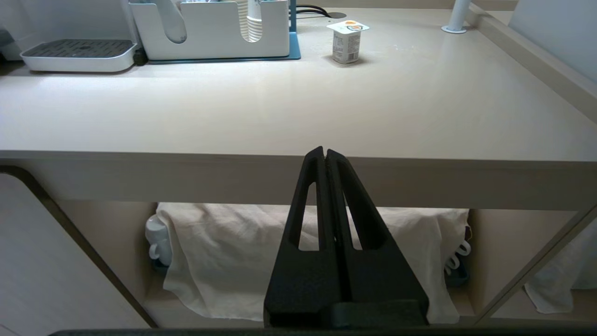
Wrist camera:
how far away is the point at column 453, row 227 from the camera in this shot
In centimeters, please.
67.5 centimeters

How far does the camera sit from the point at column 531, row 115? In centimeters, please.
44.7 centimeters

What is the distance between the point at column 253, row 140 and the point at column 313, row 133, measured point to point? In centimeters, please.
8.2 centimeters

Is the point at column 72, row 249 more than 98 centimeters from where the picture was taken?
no

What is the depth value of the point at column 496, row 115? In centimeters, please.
44.9 centimeters

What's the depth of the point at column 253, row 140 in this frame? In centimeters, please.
40.1 centimeters

